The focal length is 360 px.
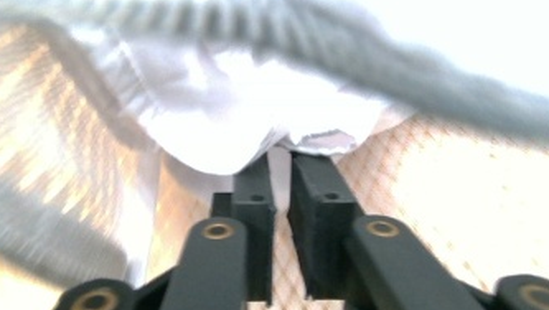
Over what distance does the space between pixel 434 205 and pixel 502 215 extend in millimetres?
22

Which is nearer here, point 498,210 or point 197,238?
point 197,238

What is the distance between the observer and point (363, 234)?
68 millimetres

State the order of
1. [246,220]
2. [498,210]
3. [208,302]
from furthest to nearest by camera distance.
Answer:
[498,210]
[246,220]
[208,302]

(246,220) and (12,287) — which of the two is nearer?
(246,220)

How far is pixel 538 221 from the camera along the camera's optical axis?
0.422ft

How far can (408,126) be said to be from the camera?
0.156 metres

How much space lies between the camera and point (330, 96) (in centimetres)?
8.9

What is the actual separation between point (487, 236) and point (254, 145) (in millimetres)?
92

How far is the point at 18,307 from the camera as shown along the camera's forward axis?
137 mm

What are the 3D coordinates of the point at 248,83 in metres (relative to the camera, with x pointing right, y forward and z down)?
(-0.006, 0.086, -0.017)

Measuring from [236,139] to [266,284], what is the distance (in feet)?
0.111

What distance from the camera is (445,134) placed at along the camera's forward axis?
15.1 cm

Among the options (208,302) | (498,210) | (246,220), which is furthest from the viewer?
(498,210)

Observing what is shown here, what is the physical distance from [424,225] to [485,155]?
0.128ft

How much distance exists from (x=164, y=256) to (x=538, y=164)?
14.0 cm

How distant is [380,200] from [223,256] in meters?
0.093

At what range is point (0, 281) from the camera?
14.2cm

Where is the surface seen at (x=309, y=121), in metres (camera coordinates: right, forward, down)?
(0.008, 0.087, -0.008)

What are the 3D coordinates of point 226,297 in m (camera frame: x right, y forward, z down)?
(-0.007, 0.052, 0.021)

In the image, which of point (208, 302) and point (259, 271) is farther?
point (259, 271)

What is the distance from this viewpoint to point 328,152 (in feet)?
0.306

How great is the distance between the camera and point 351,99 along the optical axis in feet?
0.297
